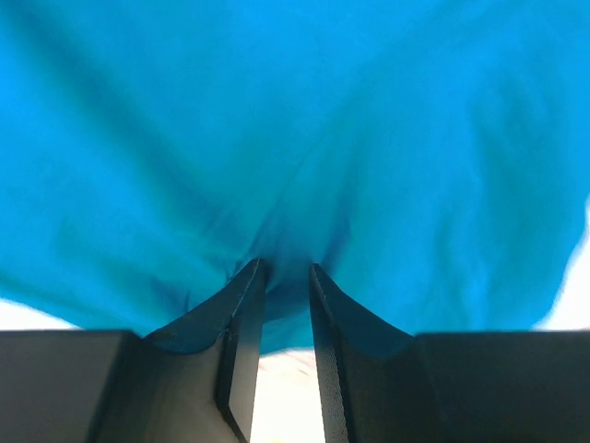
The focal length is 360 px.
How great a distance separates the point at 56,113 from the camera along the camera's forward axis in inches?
4.60

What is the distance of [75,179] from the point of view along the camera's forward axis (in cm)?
12.9

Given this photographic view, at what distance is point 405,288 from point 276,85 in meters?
0.100

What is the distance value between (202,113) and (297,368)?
0.442 feet

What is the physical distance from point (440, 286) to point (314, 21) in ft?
0.387

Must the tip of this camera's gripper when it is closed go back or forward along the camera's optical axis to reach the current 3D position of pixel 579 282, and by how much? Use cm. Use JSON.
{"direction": "forward", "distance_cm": 2.1}

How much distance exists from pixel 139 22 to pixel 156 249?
8.1 cm

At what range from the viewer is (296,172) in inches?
5.29

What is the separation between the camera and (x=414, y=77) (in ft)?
0.389

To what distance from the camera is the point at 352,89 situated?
4.75 inches

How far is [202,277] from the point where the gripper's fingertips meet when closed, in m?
0.035

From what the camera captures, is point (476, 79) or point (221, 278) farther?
point (221, 278)

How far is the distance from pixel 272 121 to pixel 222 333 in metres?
0.078

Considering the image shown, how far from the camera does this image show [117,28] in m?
0.107

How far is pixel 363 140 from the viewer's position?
0.129 metres

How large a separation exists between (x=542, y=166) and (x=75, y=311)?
0.649 ft

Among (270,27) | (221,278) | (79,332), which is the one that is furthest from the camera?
(221,278)

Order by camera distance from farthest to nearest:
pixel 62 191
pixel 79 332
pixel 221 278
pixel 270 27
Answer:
1. pixel 221 278
2. pixel 62 191
3. pixel 270 27
4. pixel 79 332

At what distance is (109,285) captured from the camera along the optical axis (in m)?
0.149

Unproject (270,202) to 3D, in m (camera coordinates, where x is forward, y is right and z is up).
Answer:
(0.140, -0.007, 0.009)

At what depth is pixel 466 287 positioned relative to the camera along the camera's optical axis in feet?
0.520

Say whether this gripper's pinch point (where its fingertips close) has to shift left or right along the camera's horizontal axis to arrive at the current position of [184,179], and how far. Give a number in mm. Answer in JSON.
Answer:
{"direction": "left", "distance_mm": 36}

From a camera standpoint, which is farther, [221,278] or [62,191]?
[221,278]

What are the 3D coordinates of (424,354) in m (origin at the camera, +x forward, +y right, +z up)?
(0.032, 0.012, -0.012)

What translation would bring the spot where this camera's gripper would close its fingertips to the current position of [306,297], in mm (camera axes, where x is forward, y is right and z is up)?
(9, 10, -14)

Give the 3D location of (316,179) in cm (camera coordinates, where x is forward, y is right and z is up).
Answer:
(13.6, 1.1, 1.7)
